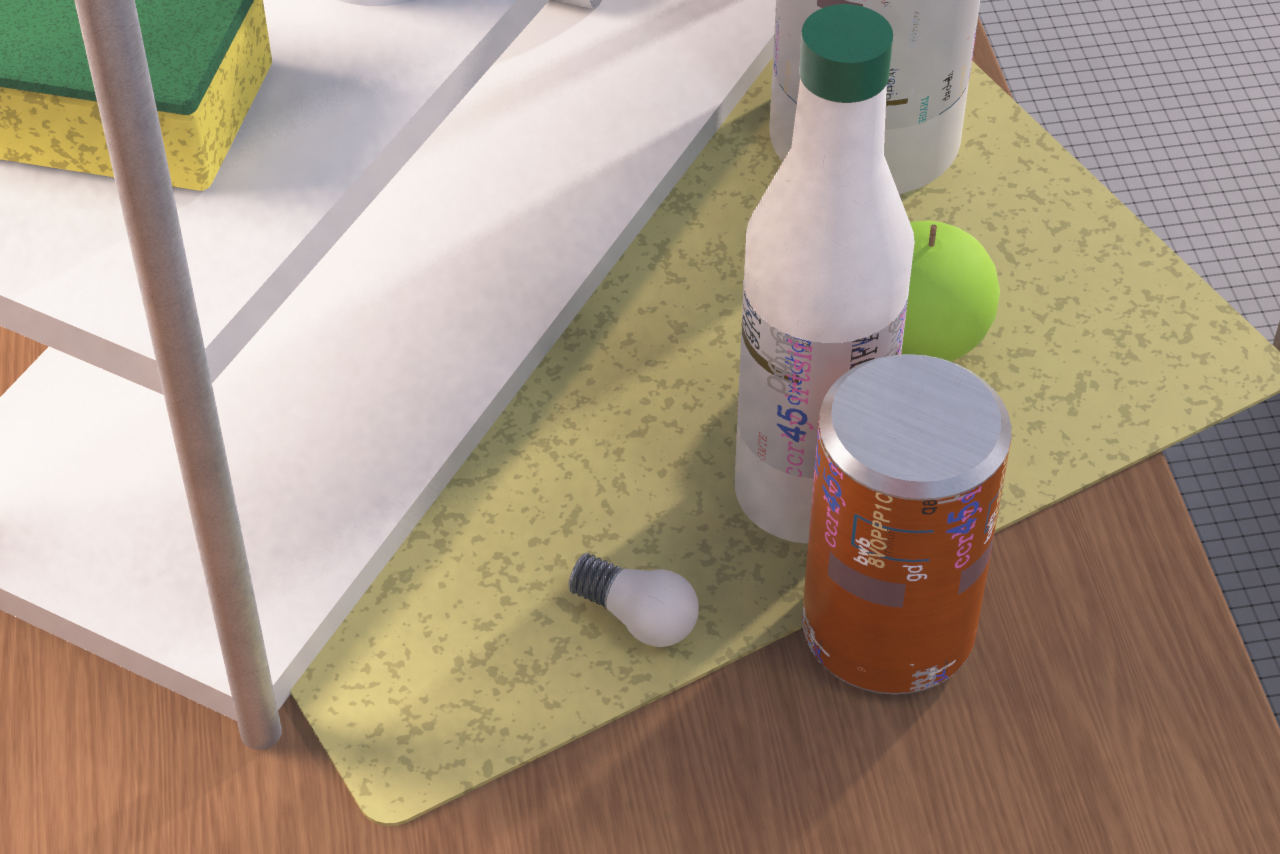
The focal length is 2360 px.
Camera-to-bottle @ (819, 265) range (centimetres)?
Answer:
81.9 centimetres
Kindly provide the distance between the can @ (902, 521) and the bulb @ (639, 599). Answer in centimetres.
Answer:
12.2 centimetres
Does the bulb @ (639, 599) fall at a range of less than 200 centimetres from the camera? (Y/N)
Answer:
Y
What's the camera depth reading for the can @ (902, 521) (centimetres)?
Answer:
80.0 centimetres
